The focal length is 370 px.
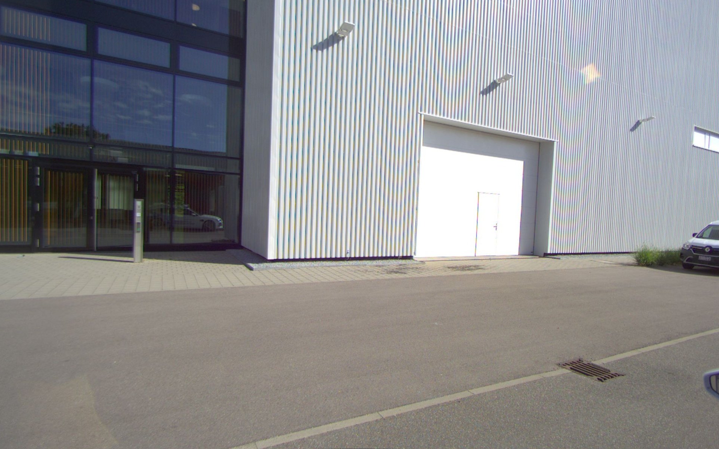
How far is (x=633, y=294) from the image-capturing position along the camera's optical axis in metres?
7.79

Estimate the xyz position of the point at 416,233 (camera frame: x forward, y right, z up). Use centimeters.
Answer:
(1237, 188, -29)

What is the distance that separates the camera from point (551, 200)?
14625 millimetres

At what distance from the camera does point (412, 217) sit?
37.6ft

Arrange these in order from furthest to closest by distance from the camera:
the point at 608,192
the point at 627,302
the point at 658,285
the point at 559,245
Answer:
the point at 608,192 > the point at 559,245 > the point at 658,285 > the point at 627,302

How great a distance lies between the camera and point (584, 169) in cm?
1552

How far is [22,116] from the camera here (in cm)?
991

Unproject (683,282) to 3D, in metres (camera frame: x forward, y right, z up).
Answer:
(9.55, 8.42, -1.46)

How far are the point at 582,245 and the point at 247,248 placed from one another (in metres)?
13.6

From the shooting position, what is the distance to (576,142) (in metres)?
15.1

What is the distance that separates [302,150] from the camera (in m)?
9.65

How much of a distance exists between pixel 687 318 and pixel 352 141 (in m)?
8.08

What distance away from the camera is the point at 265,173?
9.49 m

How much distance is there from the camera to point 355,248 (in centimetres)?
1057

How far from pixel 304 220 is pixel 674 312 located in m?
7.98

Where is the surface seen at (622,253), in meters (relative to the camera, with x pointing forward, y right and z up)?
(15.77, 11.27, -1.22)

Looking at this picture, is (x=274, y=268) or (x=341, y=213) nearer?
(x=274, y=268)

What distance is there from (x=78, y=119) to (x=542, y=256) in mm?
15418

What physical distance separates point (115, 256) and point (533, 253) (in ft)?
44.9

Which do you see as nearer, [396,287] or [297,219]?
[396,287]

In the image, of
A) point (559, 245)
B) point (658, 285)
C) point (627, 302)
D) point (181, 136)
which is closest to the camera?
point (627, 302)

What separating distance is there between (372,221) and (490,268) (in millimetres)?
3548

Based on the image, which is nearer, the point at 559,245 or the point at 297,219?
the point at 297,219
